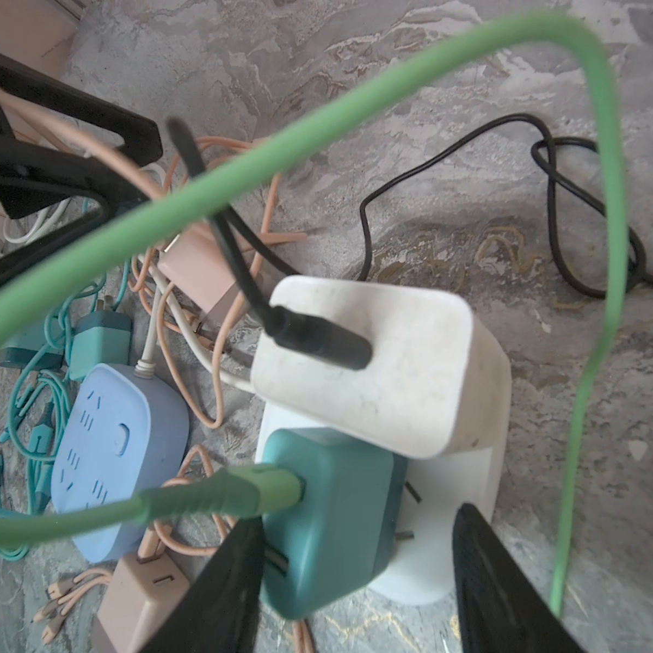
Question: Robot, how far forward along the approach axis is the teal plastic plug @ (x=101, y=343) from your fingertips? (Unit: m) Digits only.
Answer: 0.178

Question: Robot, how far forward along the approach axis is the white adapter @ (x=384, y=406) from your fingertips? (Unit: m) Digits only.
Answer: 0.007

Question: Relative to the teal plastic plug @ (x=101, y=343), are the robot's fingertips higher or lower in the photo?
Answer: Lower.

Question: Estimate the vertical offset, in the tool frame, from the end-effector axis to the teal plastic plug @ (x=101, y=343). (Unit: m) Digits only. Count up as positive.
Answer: -0.051

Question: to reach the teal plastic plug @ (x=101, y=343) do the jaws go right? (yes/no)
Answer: No.

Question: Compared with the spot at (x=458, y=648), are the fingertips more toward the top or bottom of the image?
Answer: Top.

